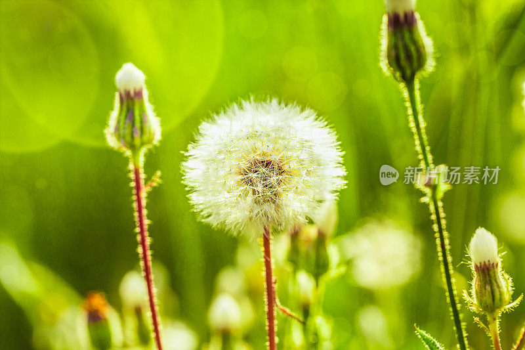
est. length of the green flower bud at (132, 114):
0.9 inches
estimated width of the white dandelion puff at (262, 167):
1.6 inches
width across the green flower bud at (132, 114):
0.4 inches
